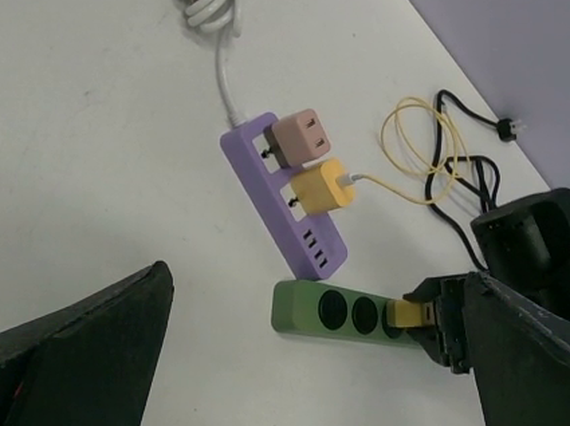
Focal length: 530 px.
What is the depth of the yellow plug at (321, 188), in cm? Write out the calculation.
Actual span ≈ 4.9 cm
Endpoints: (298, 198), (347, 178)
Apparent span = √((347 - 298)² + (198 - 178)²) = 53 px
Distance = focal length × actual span / apparent span = 530 × 4.9 / 53 = 49.0 cm
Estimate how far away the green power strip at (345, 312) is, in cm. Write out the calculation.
Actual span ≈ 4.5 cm
Endpoints: (342, 338), (348, 290)
Apparent span = √((348 - 342)² + (338 - 290)²) = 48 px
Distance = focal length × actual span / apparent span = 530 × 4.5 / 48 = 49.7 cm
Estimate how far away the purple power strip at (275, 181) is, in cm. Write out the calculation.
Actual span ≈ 15.6 cm
Endpoints: (244, 124), (327, 276)
Apparent span = √((327 - 244)² + (276 - 124)²) = 173 px
Distance = focal length × actual span / apparent span = 530 × 15.6 / 173 = 47.8 cm
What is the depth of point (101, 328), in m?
0.106
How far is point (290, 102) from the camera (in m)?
0.532
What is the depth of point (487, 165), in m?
0.820
